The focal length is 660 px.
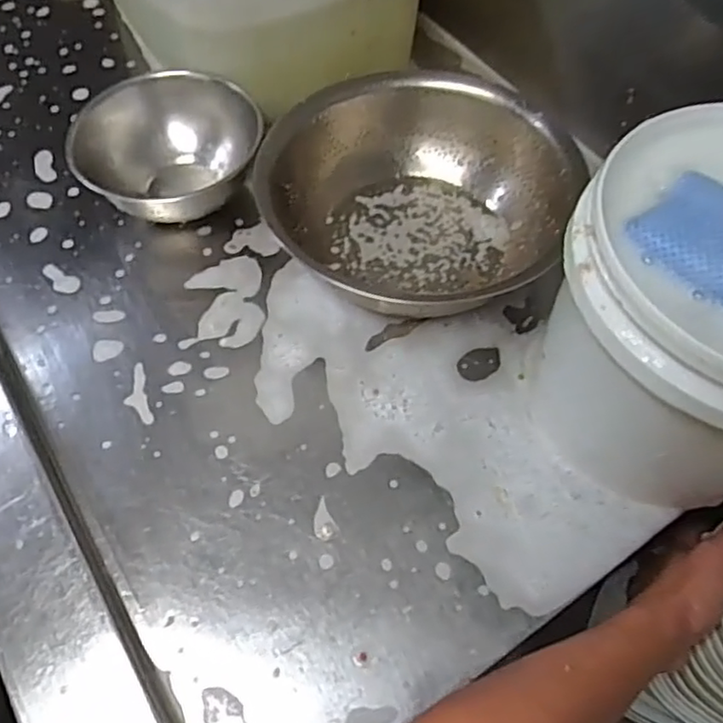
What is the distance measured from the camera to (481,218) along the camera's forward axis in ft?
2.075

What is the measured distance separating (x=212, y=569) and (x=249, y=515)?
0.046m

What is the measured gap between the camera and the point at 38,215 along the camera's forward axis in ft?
2.080

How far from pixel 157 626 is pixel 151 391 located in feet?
0.607

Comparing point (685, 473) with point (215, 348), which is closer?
point (685, 473)

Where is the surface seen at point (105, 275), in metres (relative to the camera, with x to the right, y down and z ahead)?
(-0.233, -0.078, 0.598)

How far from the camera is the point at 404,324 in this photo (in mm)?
577

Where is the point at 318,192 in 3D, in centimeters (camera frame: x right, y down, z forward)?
(-4.0, -15.7, 61.3)

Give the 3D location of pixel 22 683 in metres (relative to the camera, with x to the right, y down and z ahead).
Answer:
(-0.210, 0.200, 0.406)

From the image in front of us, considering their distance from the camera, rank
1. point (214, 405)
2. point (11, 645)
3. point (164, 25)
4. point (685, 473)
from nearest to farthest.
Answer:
1. point (11, 645)
2. point (685, 473)
3. point (214, 405)
4. point (164, 25)

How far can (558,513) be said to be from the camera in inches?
19.25

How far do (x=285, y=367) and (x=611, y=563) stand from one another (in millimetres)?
292

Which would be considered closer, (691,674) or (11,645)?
(11,645)

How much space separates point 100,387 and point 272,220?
7.83 inches

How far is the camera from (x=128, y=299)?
0.585m

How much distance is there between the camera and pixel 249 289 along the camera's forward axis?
1.954 feet

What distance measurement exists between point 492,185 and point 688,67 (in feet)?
0.980

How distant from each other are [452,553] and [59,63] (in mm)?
690

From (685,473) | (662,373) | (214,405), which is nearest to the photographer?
(662,373)

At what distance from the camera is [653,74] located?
0.755m

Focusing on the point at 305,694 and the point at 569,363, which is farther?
the point at 569,363

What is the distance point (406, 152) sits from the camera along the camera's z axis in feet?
2.140

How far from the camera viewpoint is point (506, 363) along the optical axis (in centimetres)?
55.8
